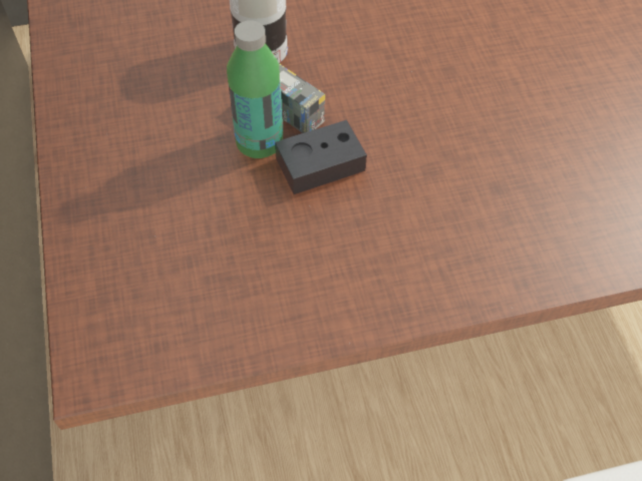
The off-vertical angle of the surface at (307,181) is 0 deg.
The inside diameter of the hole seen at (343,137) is 0.6 inches.
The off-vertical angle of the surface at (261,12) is 0 deg.
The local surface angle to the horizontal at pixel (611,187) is 0 deg.
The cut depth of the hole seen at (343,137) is 0.3 inches.
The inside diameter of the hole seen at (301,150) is 0.9 inches.
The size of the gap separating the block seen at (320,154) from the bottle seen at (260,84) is 0.3 inches.
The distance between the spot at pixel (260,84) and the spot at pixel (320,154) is 4.4 inches.
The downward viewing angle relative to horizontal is 57 deg.
